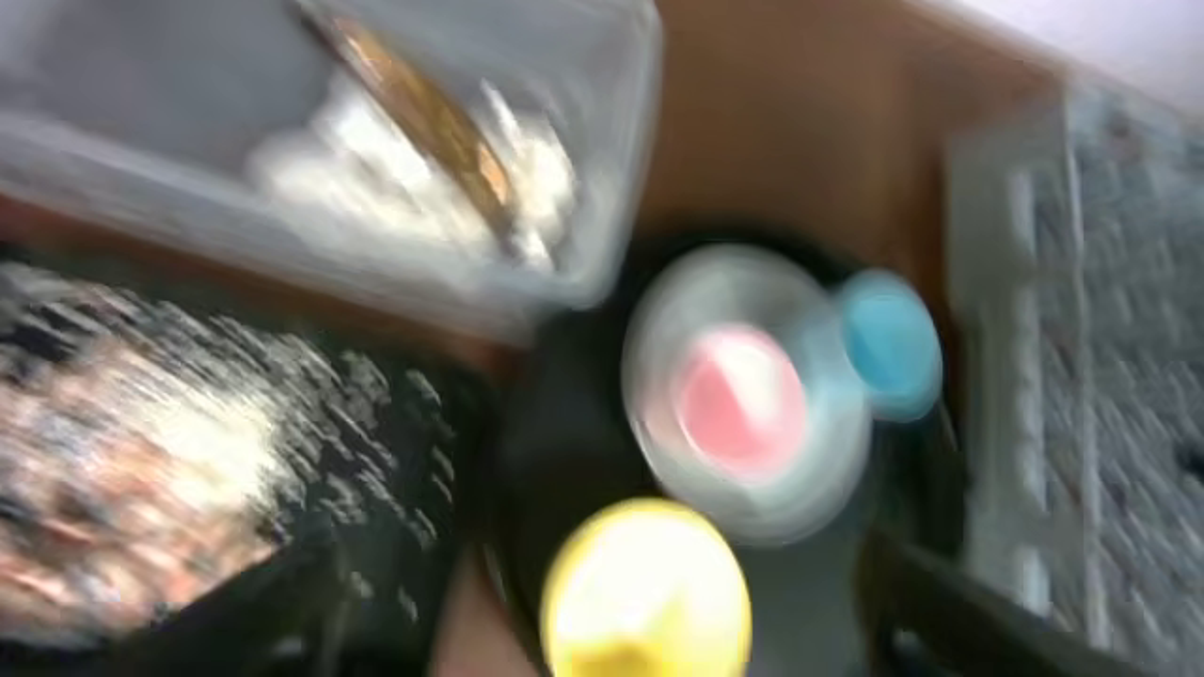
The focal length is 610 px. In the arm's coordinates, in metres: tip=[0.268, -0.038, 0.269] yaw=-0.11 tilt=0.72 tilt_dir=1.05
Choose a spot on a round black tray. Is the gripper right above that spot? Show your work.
Round black tray: at (567, 467)
Where the gripper would land: (440, 484)
Offset right in the image ≈ 0.076 m
Offset up in the image ≈ 0.009 m
Image right, in the arm's axes = (cos(yaw), sin(yaw)) = (cos(-0.11), sin(-0.11)) = (0.994, -0.110)
Image up, in the arm's axes = (-sin(yaw), cos(yaw)) = (0.110, 0.994)
Move = offset right × image right + offset up × image up = 0.076 × (0.994, -0.110) + 0.009 × (0.110, 0.994) = (0.077, 0.001) m
Target = tip + move = (0.268, -0.038) + (0.077, 0.001) = (0.345, -0.037) m
Length of the move = √(0.077² + 0.001²) = 0.077 m
Lined up (within 0.02 m)? 0.077 ≥ 0.02, so no
